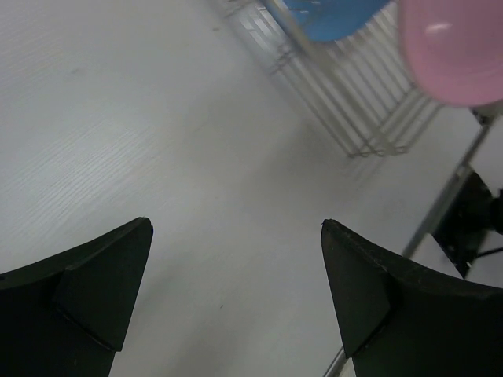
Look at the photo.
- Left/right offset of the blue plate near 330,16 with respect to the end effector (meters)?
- right 0.131 m
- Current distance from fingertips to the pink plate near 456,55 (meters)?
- about 0.223 m
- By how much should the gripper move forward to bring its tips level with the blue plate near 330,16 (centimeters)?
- about 41.7 cm
